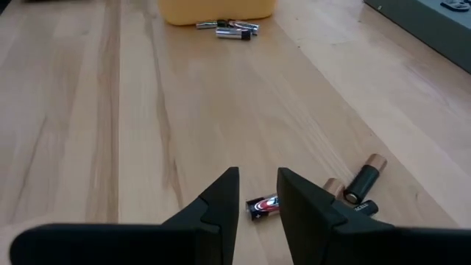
**Question:** Is the yellow tray at pixel x=184, y=12 located on the left relative to the gripper in this image?
**Answer:** yes

**Question:** Does the ray from the fingers go within 3cm of the dark battery at pixel x=262, y=206?
**Answer:** no

**Question:** Vertically, in the gripper's view, how far is the yellow tray at pixel x=184, y=12 from the jaws' center line? Give it in cm. Reply in plain English.
**Answer:** Shift 9.9cm up to line up.

**Question:** how far in front of the tool tip is the yellow tray at pixel x=184, y=12, along the approach
Give it in cm. Reply in plain English.
**Answer:** Roughly 27.5cm ahead of the tips.

